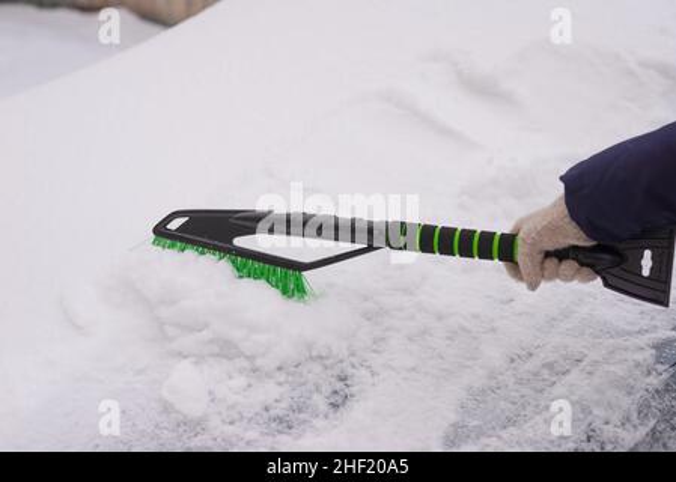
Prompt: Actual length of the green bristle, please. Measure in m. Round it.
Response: Approximately 0.2 m.

